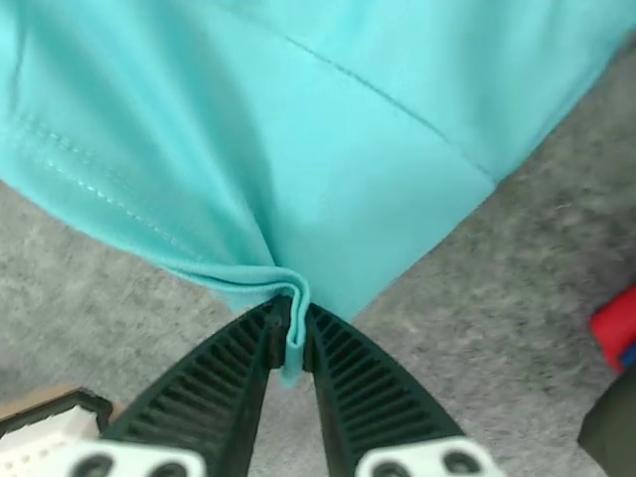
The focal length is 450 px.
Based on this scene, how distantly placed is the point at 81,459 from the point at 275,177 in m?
0.091

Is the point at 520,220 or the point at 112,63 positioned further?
the point at 520,220

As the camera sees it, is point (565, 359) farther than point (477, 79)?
Yes

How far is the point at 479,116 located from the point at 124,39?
102mm

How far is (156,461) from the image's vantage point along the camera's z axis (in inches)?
2.79

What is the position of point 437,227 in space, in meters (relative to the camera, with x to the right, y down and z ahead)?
(0.036, -0.004, 0.145)

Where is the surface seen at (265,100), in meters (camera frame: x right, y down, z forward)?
(-0.018, -0.041, 0.132)

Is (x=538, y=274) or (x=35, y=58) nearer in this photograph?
(x=35, y=58)

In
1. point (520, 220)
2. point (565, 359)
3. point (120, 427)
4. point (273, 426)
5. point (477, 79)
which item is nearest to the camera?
point (120, 427)

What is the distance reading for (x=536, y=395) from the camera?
0.187 metres

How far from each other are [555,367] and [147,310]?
16.2 centimetres

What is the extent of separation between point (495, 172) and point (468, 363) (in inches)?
3.27

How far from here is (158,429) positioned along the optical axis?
81mm

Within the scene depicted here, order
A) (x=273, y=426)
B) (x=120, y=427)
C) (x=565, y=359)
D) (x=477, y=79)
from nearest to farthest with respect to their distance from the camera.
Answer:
(x=120, y=427) → (x=477, y=79) → (x=565, y=359) → (x=273, y=426)

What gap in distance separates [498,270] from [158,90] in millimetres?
126

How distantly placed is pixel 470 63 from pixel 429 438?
96 millimetres

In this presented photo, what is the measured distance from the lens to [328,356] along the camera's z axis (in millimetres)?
108

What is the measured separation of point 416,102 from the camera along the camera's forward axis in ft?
0.421

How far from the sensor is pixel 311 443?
0.206 metres

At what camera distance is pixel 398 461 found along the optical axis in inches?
2.88

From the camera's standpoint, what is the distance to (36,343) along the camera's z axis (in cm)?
18.5

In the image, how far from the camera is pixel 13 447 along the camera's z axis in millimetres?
195

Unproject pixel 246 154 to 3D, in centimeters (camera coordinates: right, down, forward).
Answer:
(-2.5, -2.6, 13.9)
